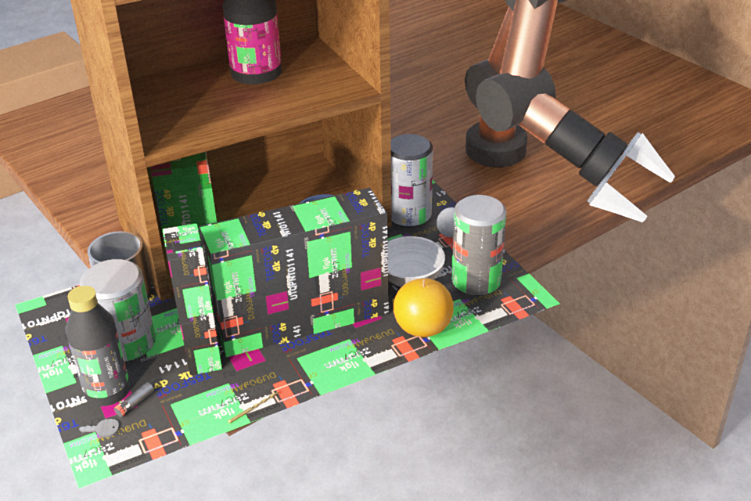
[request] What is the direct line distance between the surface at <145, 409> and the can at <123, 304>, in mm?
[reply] about 126 mm
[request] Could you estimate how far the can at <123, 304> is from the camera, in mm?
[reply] about 1157 mm
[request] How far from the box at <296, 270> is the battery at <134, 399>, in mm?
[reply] about 243 mm
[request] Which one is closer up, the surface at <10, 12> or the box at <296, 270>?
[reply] the box at <296, 270>
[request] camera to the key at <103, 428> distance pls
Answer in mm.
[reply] about 1123 mm
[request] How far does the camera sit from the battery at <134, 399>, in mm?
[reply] about 1145 mm
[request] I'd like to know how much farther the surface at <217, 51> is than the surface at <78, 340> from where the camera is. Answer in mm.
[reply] about 275 mm
